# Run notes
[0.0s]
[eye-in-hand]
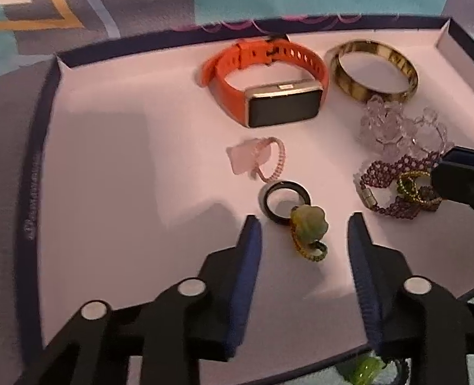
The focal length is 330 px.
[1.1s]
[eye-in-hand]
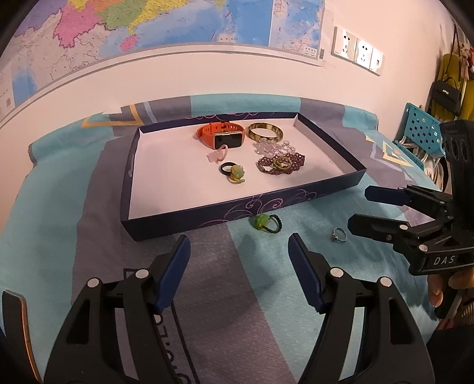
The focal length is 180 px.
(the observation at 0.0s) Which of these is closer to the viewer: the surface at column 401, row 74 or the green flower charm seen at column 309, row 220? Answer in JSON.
{"result": "green flower charm seen at column 309, row 220"}
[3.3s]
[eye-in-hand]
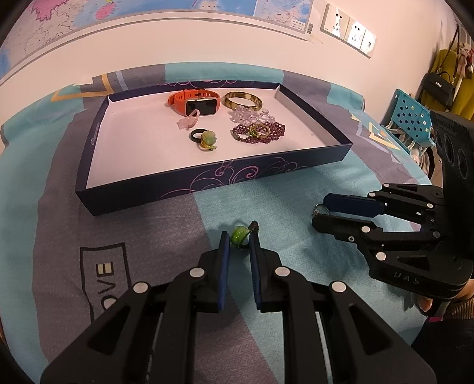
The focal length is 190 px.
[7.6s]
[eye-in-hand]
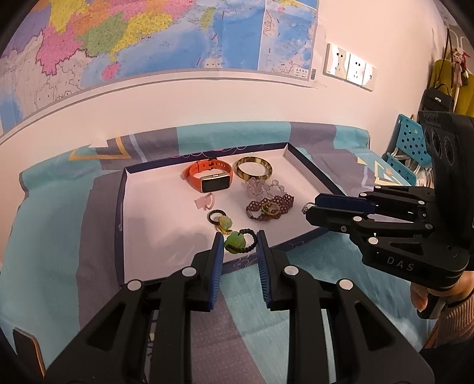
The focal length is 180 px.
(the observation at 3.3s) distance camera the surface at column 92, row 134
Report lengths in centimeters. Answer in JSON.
{"result_cm": 14.0}
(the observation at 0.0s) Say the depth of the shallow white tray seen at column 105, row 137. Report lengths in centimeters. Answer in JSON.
{"result_cm": 17.7}
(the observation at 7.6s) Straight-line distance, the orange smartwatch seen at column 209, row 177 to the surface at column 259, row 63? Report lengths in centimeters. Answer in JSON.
{"result_cm": 25.3}
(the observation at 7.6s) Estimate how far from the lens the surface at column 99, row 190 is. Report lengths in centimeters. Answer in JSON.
{"result_cm": 23.4}
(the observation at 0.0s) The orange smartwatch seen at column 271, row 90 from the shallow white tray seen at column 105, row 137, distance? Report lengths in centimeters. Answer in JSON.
{"result_cm": 9.6}
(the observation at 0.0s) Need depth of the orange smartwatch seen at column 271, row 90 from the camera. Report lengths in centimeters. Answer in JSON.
{"result_cm": 16.1}
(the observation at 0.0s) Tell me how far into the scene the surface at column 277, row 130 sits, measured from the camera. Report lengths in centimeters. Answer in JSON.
{"result_cm": 17.9}
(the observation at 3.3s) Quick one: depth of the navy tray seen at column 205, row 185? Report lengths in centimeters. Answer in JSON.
{"result_cm": 15.0}
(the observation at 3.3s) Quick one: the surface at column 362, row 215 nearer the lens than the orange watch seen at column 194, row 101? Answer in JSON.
{"result": true}
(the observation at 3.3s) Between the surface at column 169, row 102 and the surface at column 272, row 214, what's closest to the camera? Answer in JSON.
{"result": "surface at column 272, row 214"}
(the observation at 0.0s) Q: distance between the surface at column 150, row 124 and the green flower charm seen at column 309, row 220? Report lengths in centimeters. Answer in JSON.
{"result_cm": 10.3}
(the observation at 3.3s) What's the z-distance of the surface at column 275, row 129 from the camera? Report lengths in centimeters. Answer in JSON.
{"result_cm": 22.4}
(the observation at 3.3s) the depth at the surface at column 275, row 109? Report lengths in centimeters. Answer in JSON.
{"result_cm": 28.0}
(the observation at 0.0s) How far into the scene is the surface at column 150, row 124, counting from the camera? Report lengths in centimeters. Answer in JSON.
{"result_cm": 18.1}
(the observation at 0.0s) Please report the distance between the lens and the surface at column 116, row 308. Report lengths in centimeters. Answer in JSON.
{"result_cm": 13.3}
